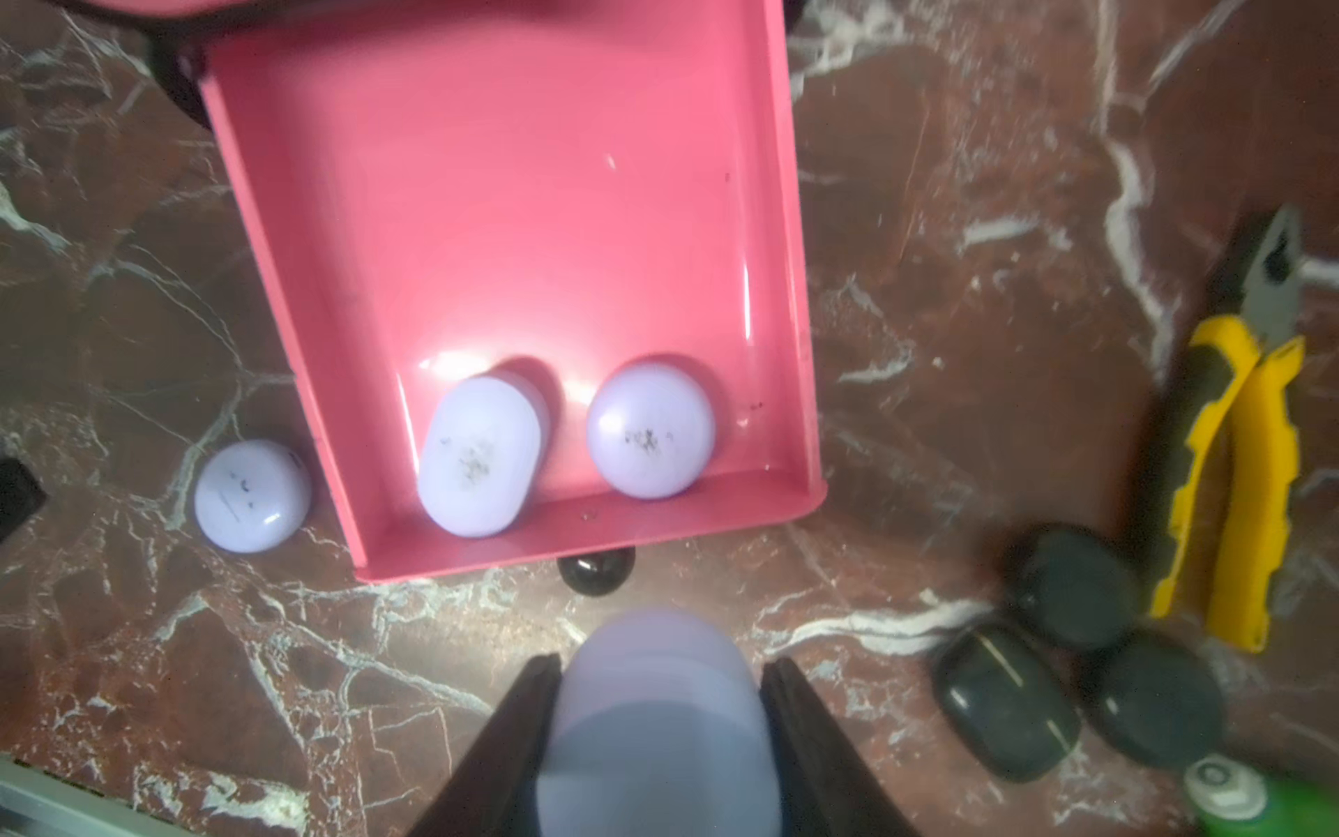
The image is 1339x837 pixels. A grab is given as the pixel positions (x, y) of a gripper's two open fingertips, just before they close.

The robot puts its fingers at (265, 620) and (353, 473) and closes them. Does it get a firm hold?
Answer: No

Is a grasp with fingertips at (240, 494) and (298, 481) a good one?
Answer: No

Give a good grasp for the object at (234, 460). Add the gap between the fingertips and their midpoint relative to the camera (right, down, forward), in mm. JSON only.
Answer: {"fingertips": [[269, 417], [270, 571]], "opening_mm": 70, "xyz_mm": [-191, 38, 232]}

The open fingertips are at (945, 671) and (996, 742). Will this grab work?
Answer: No

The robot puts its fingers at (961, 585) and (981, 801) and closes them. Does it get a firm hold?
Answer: Yes

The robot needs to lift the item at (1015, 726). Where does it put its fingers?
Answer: [[912, 617], [1057, 781]]

